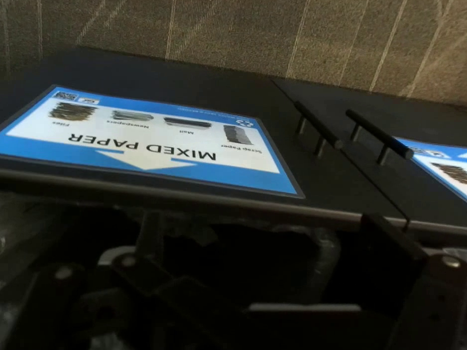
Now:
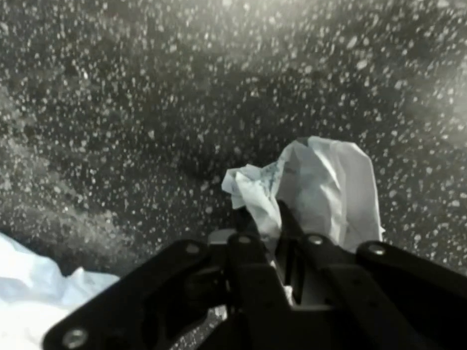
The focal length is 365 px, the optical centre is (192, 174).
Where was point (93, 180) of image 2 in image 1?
out of view
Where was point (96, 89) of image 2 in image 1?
out of view
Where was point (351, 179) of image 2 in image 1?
out of view
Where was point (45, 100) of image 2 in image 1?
out of view
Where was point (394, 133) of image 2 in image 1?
out of view
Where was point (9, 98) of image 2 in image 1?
out of view
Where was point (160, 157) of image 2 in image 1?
out of view
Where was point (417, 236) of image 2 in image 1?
out of view
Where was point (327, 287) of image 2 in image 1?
on the gripper
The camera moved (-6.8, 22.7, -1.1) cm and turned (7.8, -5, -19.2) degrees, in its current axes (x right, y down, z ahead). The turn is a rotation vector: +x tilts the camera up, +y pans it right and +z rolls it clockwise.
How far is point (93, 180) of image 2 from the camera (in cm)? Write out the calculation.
In image 1: out of view, so can't triangulate
Depth ≈ 20.0 cm
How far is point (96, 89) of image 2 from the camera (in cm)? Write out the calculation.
In image 1: out of view, so can't triangulate
Depth ≈ 18.4 cm
